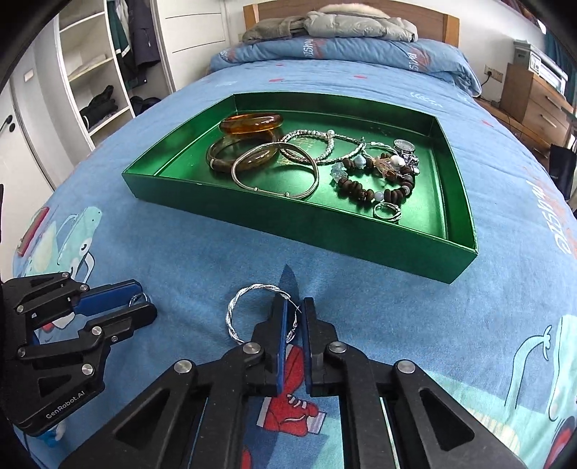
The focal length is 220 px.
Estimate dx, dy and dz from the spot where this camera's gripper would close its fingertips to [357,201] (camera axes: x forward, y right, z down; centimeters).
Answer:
(3.0, 4.6, -7.0)

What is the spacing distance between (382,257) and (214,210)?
117 mm

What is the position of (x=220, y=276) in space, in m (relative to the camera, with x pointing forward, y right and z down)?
(0.131, -0.046, 0.019)

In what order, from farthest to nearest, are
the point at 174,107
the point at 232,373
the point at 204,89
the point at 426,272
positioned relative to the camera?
the point at 204,89, the point at 174,107, the point at 426,272, the point at 232,373

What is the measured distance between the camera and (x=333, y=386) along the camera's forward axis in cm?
6.5

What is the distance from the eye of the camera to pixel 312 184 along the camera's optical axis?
17.6 centimetres

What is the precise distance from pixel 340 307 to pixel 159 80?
1.745m

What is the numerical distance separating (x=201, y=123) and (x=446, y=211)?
30.1 cm

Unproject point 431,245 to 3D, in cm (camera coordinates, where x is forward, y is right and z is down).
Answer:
(10.0, 7.2, 0.0)

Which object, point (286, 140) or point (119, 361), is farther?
point (286, 140)

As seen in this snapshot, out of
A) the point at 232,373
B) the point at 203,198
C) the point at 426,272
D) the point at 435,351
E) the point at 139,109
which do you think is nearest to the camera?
the point at 232,373

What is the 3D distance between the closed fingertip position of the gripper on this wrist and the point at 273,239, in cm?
4.6

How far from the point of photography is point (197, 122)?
241mm

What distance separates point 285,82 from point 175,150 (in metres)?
0.391

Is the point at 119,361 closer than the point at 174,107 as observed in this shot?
Yes

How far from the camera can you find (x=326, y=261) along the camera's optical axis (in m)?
0.132

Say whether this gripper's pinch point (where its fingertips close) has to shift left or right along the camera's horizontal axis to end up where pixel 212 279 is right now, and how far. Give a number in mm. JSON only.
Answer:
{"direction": "left", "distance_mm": 51}

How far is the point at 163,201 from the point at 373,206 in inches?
7.03

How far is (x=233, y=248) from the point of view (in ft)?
0.469

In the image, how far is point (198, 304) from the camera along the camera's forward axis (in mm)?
122

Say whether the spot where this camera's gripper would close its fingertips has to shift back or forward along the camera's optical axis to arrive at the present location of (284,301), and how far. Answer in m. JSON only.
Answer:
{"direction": "back", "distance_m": 0.019}

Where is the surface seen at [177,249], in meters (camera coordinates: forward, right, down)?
(0.148, -0.085, 0.003)

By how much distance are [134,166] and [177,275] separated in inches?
5.70

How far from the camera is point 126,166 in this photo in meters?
0.256

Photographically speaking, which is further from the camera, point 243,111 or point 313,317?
point 243,111

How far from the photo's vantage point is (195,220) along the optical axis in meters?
0.163

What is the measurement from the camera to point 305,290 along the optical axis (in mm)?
122
